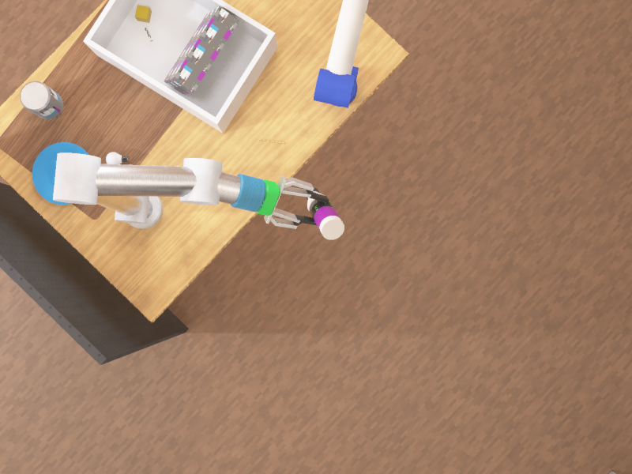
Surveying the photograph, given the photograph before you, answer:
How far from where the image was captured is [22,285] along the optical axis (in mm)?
1807

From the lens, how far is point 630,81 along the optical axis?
117.65 inches

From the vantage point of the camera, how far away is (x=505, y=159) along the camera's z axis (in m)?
2.974

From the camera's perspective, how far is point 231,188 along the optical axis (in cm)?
155.9

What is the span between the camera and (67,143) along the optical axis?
203.5 cm

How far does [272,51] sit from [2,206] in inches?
33.74

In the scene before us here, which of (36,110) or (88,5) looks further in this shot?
(88,5)

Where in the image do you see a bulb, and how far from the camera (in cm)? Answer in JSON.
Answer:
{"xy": [116, 159], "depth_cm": 201.7}

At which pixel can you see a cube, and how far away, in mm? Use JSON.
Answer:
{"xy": [143, 13], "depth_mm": 2036}

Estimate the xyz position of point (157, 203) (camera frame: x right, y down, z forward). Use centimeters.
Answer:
(-39.2, -8.3, 201.0)

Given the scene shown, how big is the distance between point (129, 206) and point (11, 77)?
151.6 centimetres

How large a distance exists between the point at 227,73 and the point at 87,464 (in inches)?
63.60

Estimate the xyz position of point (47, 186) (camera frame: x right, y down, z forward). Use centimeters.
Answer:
(-67.5, -12.8, 203.8)

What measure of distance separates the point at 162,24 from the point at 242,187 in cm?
71.6

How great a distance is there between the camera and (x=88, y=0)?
118.52 inches

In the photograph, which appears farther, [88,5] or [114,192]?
[88,5]

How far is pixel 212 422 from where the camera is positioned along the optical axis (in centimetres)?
292.4

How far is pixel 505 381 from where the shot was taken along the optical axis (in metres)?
2.929
